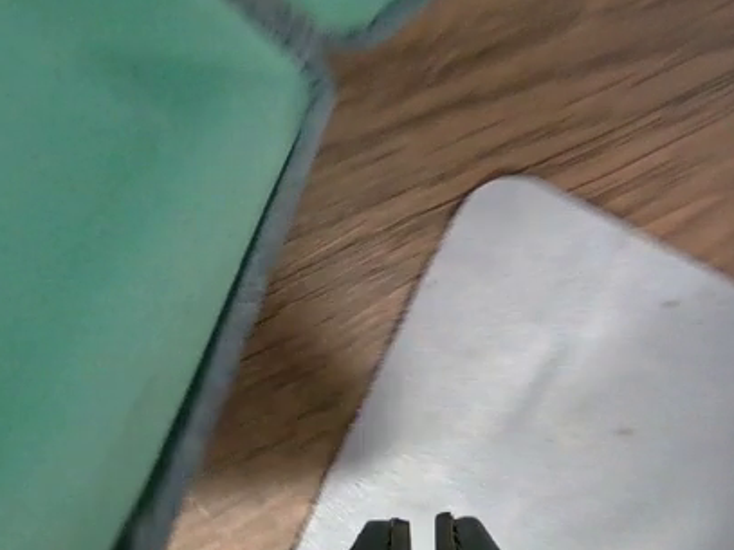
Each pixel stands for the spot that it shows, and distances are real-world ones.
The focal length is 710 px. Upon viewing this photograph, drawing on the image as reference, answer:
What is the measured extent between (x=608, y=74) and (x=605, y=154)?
0.039ft

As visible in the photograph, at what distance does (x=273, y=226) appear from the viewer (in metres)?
0.097

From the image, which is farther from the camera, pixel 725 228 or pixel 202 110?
pixel 725 228

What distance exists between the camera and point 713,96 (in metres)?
0.111

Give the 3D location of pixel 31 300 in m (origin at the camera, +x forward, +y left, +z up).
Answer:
(0.081, 0.037, -0.003)

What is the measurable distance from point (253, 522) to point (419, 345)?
0.120ft

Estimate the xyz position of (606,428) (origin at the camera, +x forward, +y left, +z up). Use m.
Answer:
(0.122, -0.043, -0.027)

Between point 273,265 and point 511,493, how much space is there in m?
0.058

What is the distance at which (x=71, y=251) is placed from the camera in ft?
0.268

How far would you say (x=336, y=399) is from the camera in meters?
0.106

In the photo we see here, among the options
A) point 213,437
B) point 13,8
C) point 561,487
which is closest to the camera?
point 13,8

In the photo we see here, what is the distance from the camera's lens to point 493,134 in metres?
0.102

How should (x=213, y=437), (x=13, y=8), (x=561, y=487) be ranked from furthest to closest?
1. (x=561, y=487)
2. (x=213, y=437)
3. (x=13, y=8)

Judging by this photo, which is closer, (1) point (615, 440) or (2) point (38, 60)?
(2) point (38, 60)

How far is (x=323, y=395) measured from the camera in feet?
0.344

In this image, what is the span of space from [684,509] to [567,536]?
0.027 m

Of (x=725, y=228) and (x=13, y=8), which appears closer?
(x=13, y=8)

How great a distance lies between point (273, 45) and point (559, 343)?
0.064 metres

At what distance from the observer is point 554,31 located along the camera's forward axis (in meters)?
0.101

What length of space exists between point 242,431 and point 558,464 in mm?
55

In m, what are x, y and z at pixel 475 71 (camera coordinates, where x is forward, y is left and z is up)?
(0.099, -0.015, 0.028)

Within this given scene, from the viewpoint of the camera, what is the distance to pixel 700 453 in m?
0.130

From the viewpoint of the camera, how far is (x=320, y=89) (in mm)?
94
